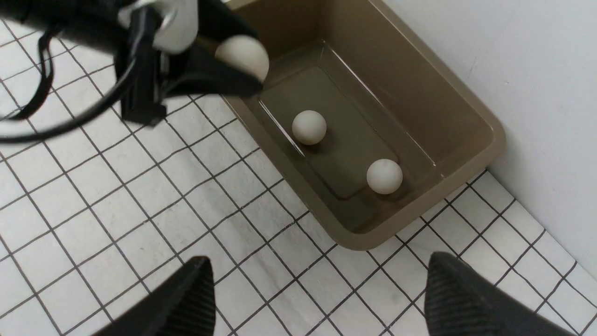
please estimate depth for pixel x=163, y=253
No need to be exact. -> 17 inches.
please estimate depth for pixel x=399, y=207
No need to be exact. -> 19 inches.
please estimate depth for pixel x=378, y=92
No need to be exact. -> 21 inches.
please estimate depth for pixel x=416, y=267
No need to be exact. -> 18 inches.
